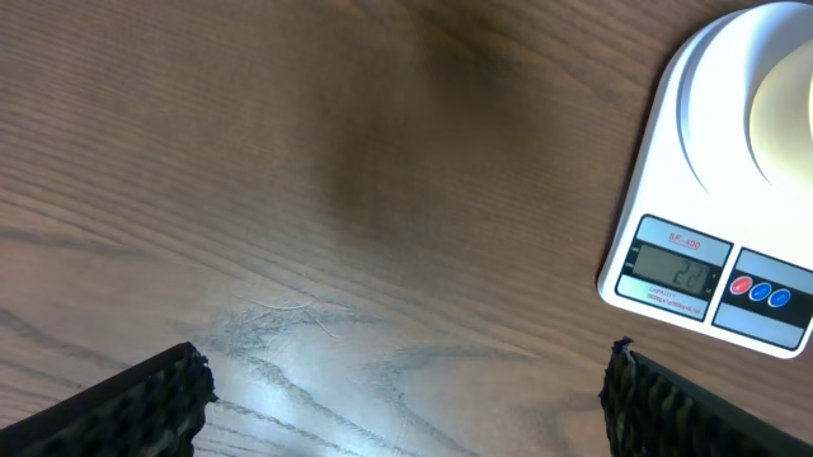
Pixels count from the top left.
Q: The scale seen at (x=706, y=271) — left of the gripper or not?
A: no
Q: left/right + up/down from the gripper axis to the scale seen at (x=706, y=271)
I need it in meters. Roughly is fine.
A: right: 0.19 m and down: 0.07 m
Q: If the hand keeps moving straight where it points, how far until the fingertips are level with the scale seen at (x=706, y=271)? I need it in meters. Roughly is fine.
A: 0.16 m
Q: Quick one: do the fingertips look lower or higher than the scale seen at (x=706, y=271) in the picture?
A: lower
